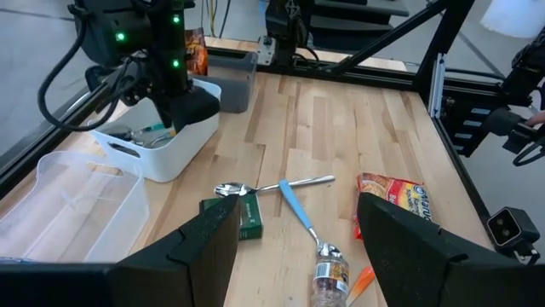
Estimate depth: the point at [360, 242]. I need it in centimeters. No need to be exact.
39 cm
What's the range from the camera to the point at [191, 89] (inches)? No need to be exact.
16 in
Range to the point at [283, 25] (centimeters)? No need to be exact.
63 cm
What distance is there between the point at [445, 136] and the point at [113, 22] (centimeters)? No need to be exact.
62 cm
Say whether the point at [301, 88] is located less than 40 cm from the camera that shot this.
no
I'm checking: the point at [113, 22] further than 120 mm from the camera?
yes
